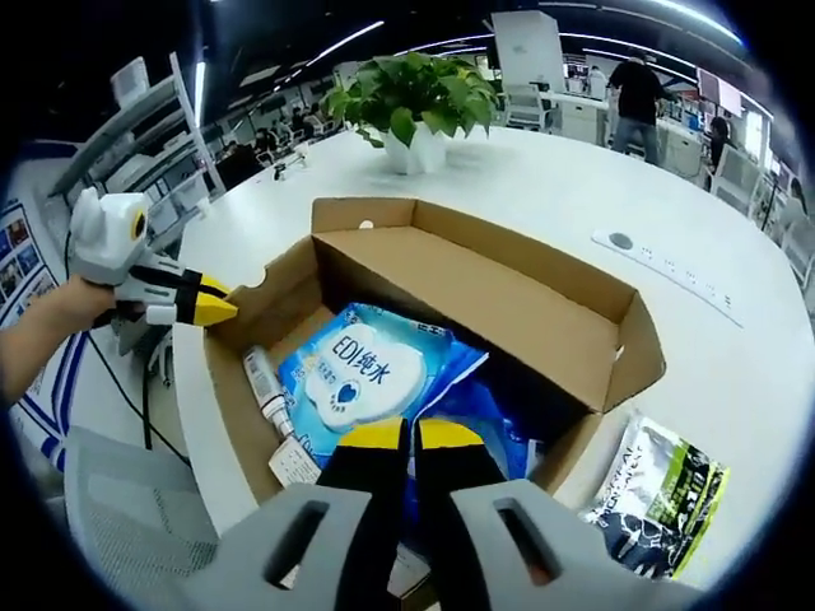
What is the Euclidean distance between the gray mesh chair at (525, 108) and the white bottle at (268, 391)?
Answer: 338.9 centimeters.
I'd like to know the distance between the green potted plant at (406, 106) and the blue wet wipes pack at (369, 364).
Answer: 48.4 centimeters.
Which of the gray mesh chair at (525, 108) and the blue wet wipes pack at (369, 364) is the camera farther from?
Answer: The gray mesh chair.
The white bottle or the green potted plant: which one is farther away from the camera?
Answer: The green potted plant.
